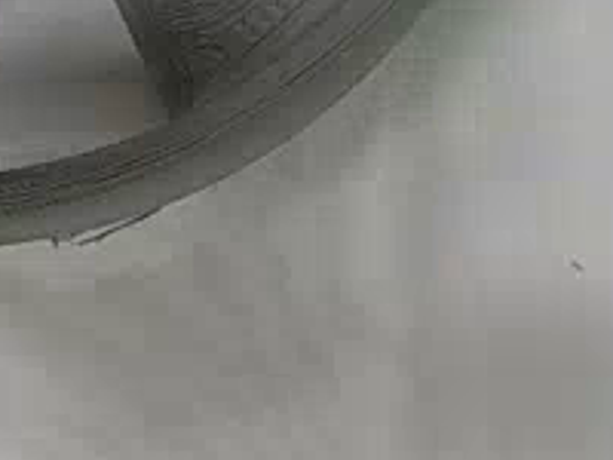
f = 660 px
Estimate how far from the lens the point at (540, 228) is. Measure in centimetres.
Around 20.1 cm.

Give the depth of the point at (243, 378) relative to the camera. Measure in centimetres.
Around 19.6 cm.

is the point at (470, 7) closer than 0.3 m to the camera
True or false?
True

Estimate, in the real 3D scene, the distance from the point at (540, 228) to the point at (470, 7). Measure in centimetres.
I'd say 6.9 cm.

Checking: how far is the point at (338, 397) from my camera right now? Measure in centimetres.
19.8 cm from the camera.

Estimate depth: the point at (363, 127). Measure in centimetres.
Estimated at 20.0 cm.

